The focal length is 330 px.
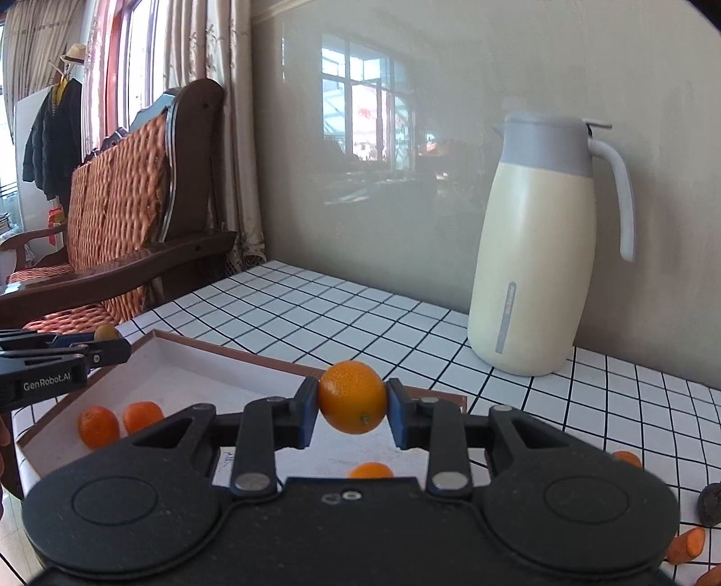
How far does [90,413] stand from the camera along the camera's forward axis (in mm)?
220

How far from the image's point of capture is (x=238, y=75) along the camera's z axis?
0.538m

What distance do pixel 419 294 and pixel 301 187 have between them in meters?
0.306

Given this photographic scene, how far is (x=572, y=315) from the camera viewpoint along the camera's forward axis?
297mm

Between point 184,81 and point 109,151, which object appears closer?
point 184,81

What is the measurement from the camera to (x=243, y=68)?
1.755 ft

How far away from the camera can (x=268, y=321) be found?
0.451 meters

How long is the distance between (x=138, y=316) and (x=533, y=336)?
1.787ft

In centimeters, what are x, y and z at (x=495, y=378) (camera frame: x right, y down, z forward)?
(15.4, 7.8, 33.3)

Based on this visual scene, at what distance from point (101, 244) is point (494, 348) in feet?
3.648

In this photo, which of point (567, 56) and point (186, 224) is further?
point (186, 224)

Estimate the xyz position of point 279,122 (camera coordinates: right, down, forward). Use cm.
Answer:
(-14.7, -36.9, 59.1)

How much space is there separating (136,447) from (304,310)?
0.422 metres

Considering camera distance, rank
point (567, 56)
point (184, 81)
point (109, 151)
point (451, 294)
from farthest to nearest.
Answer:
point (109, 151)
point (184, 81)
point (451, 294)
point (567, 56)

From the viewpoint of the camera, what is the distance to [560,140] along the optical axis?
9.22 inches

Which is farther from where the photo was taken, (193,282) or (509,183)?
(193,282)

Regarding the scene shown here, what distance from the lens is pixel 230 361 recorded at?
0.308m

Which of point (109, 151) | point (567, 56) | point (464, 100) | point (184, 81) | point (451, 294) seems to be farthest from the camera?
point (109, 151)

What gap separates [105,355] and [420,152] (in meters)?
0.465

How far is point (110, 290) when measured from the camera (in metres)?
0.457

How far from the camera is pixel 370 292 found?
53.4 centimetres

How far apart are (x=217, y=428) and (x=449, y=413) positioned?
65 mm

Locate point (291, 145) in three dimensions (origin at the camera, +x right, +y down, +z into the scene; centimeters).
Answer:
(-11.8, -31.3, 59.4)
